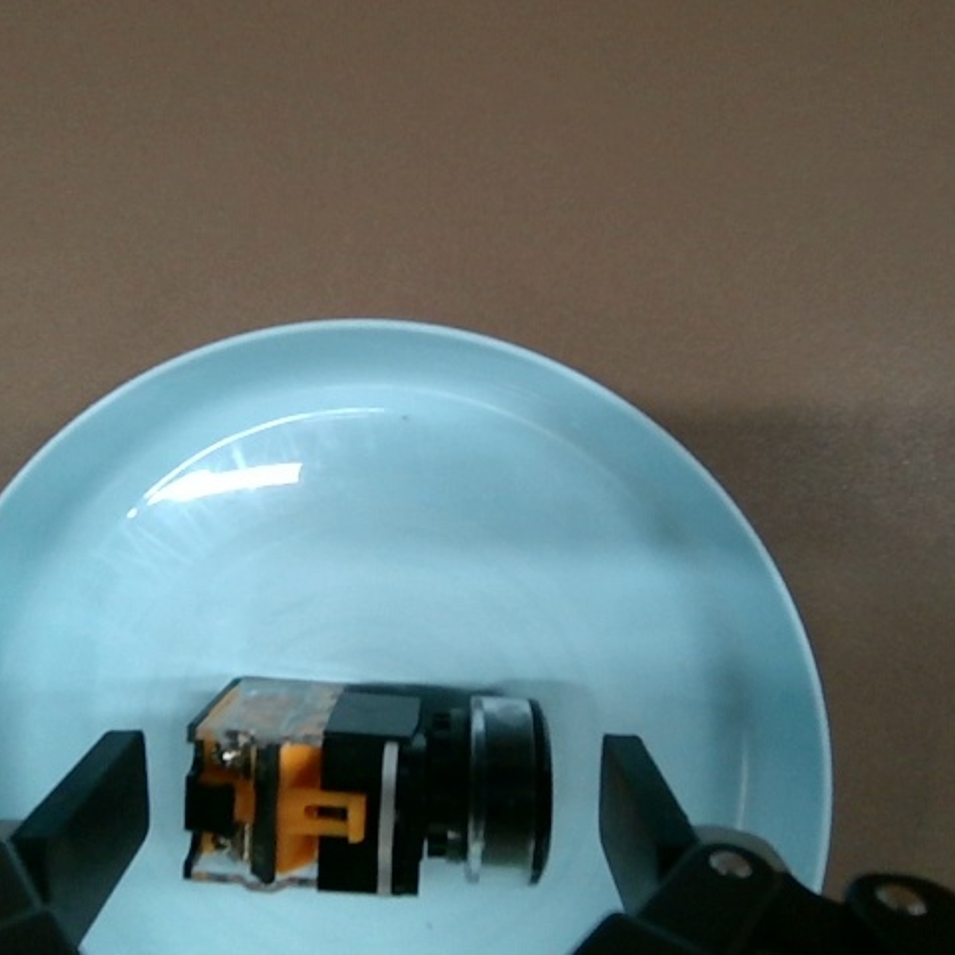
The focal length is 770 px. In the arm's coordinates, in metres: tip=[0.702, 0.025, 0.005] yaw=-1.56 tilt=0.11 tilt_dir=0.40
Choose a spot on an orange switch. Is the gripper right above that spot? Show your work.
Orange switch: at (367, 788)
Where the gripper would land: (373, 777)
Offset right in the picture ≈ 0.002 m
Offset up in the picture ≈ 0.008 m
Picture right, in the arm's axes = (cos(yaw), sin(yaw)) = (cos(-1.56), sin(-1.56)) = (0.011, -1.000)
Picture up, in the arm's axes = (-sin(yaw), cos(yaw)) = (1.000, 0.011)
Move = offset right × picture right + offset up × picture up = 0.002 × (0.011, -1.000) + 0.008 × (1.000, 0.011) = (0.008, -0.002) m
Goal = tip + move = (0.702, 0.025) + (0.008, -0.002) = (0.710, 0.023) m
Length of the move = √(0.008² + (-0.002)²) = 0.008 m
Lined up (within 0.02 m)? 0.008 < 0.02, so yes
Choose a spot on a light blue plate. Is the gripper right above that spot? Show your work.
Light blue plate: at (375, 500)
Where the gripper would land: (373, 777)
Offset right in the picture ≈ 0.001 m
Offset up in the picture ≈ 0.059 m
Picture right, in the arm's axes = (cos(yaw), sin(yaw)) = (cos(-1.56), sin(-1.56)) = (0.011, -1.000)
Picture up, in the arm's axes = (-sin(yaw), cos(yaw)) = (1.000, 0.011)
Move = offset right × picture right + offset up × picture up = 0.001 × (0.011, -1.000) + 0.059 × (1.000, 0.011) = (0.059, 0.000) m
Goal = tip + move = (0.702, 0.025) + (0.059, 0.000) = (0.761, 0.025) m
Length of the move = √(0.059² + 0.000²) = 0.059 m
Lined up (within 0.02 m)? 0.059 ≥ 0.02, so no
